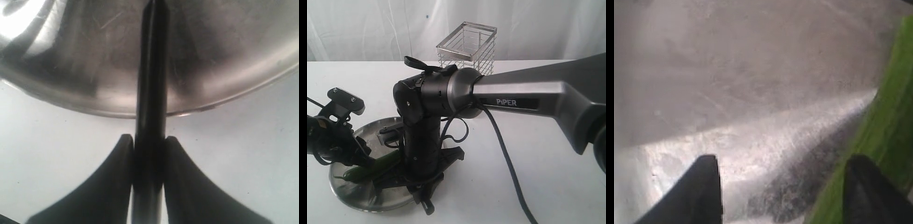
Q: Is the separation between the vegetable @ (897, 116) and the tool tip below 5 inches? Reply YES or NO.
A: YES
